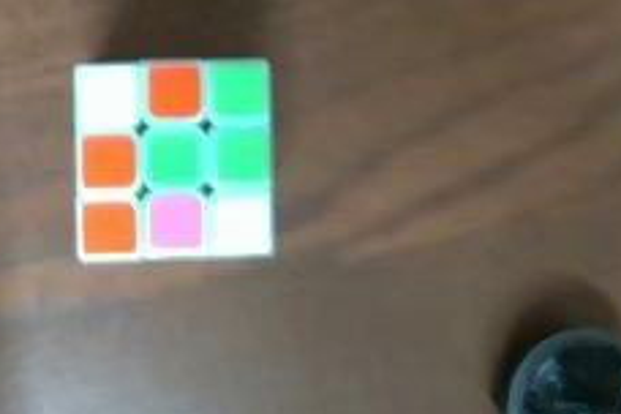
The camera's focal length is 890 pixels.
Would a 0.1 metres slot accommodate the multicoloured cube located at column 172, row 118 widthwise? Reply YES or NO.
YES
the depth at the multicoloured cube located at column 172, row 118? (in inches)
9.9
